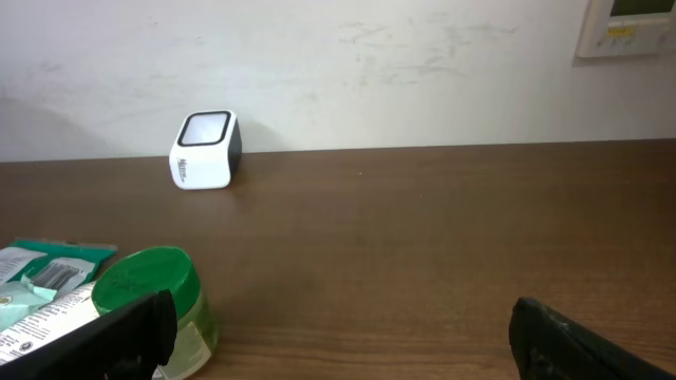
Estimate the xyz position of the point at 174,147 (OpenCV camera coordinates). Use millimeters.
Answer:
(-243, -63, 519)

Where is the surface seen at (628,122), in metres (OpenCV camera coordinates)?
(0.501, -0.112, 0.578)

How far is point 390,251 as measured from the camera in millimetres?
376

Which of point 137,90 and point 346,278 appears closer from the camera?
point 346,278

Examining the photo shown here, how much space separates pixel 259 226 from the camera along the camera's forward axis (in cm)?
43.8

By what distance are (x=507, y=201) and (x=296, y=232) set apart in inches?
10.90

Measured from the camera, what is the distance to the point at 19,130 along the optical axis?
0.670 metres

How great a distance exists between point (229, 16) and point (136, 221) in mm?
343

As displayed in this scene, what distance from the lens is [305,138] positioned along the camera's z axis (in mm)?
636

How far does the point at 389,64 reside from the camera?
0.559 meters

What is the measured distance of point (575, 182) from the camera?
479 millimetres

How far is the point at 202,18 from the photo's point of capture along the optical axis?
0.544 metres

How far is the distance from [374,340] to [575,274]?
209 mm

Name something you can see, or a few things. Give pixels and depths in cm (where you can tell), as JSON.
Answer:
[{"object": "jar", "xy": [148, 290]}, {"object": "scanner", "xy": [206, 148], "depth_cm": 51.2}]

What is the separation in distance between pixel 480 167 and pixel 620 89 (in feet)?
0.887

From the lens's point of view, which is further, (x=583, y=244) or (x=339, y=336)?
(x=583, y=244)

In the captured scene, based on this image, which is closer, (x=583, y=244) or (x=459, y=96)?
(x=583, y=244)

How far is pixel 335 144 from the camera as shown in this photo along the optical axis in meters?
0.637
